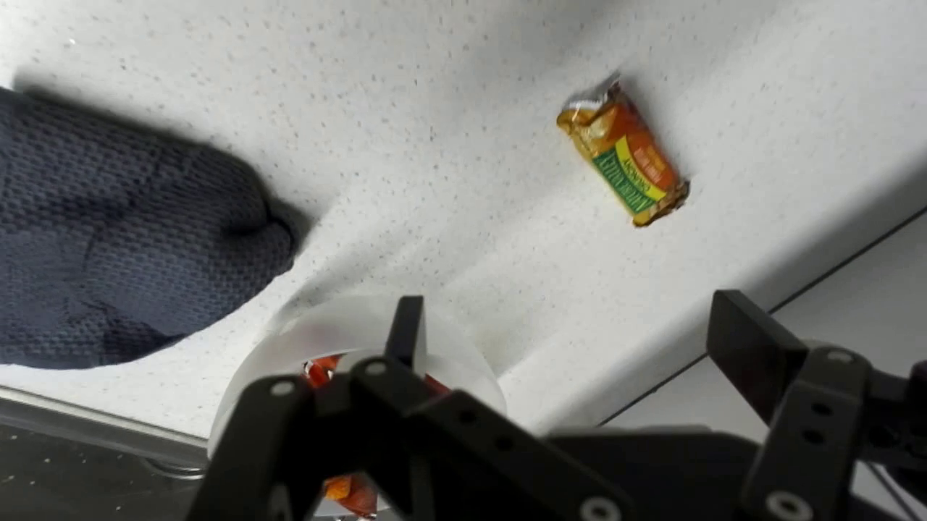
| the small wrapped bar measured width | 4.0 cm |
